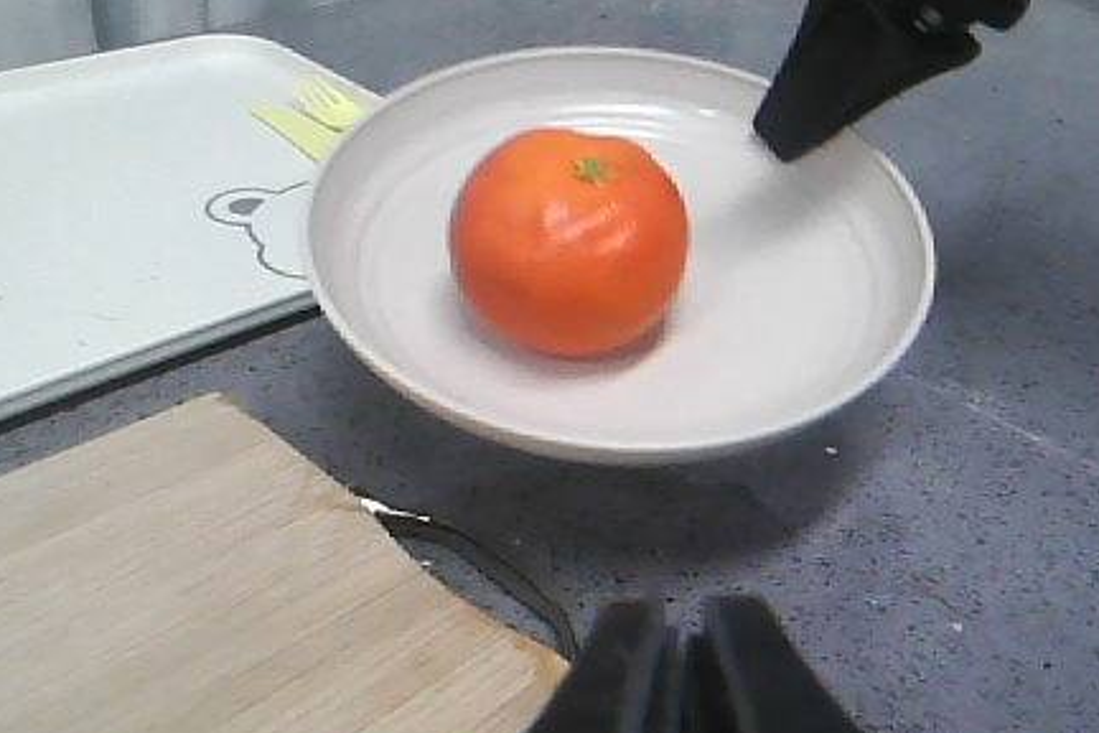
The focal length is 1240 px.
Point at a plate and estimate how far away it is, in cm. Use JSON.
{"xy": [807, 291], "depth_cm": 41.8}
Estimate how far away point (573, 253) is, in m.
0.358
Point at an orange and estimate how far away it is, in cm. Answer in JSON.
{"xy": [568, 230], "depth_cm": 35.8}
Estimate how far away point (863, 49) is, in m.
0.417
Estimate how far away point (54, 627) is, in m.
0.325
